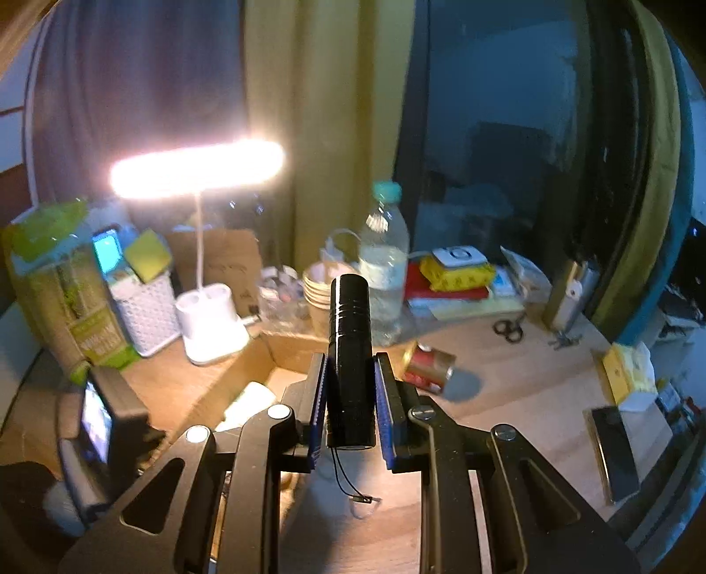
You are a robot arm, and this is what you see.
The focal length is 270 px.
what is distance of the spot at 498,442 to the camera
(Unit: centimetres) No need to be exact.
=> around 6 cm
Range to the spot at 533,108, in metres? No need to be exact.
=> around 0.51 m
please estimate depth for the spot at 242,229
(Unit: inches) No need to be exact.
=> around 13 in
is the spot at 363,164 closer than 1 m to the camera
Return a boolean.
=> true
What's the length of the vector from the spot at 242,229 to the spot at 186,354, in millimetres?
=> around 213 mm
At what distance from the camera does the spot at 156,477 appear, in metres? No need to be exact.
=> around 0.05 m
